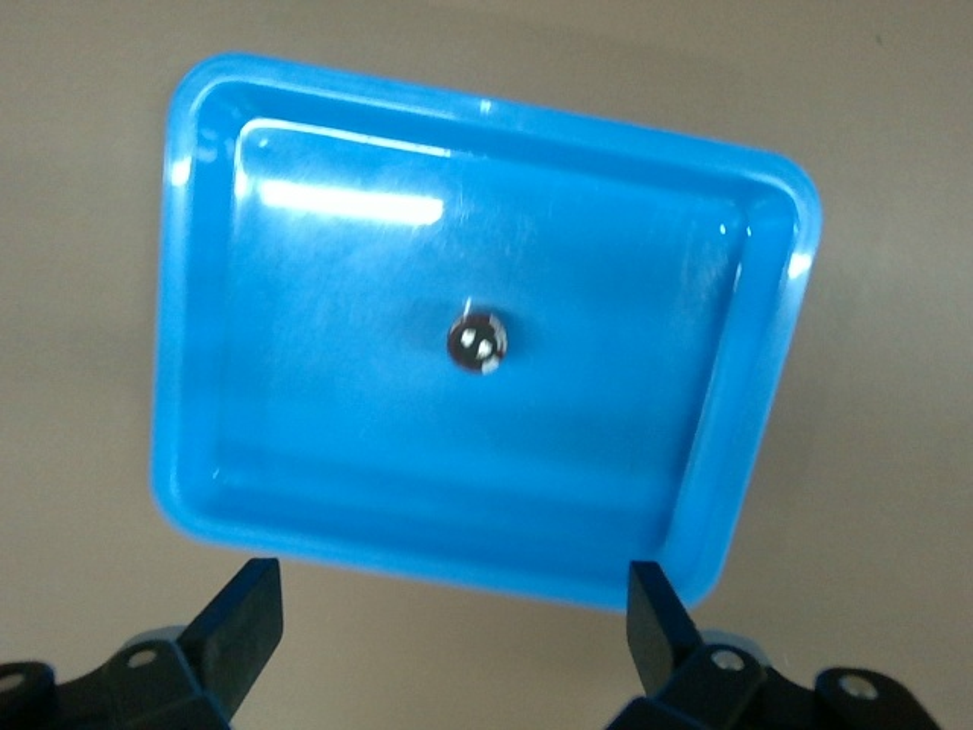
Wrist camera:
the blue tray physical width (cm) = 33.5
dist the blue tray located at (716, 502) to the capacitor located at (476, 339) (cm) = 17.0
